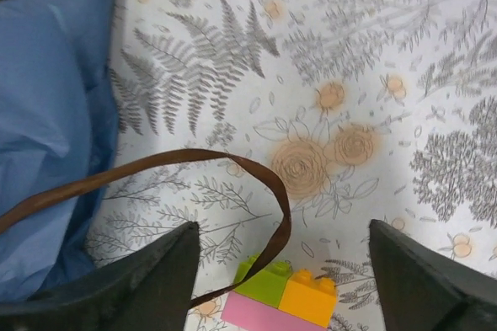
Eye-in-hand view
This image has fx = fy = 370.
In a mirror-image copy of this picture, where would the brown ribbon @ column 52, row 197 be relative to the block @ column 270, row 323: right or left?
right
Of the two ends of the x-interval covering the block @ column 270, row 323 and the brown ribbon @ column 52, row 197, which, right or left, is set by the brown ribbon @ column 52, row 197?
left
